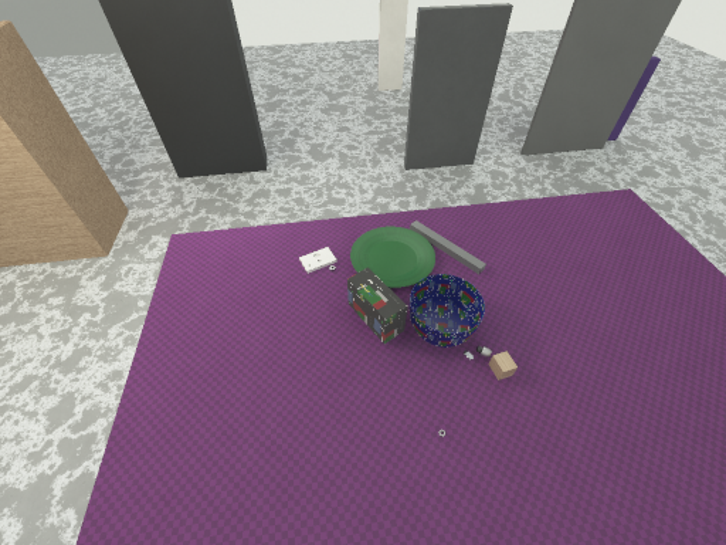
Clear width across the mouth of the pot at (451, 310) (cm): 19
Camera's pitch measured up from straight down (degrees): 42
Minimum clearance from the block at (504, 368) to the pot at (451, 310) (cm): 7
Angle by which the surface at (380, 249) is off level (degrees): 2
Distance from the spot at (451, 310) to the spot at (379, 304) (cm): 24
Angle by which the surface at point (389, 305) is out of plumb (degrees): 89
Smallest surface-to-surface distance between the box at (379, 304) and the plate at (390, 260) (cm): 3
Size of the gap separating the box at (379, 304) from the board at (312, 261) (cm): 16
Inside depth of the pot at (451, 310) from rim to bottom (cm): 9
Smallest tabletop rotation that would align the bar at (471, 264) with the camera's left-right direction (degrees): 47
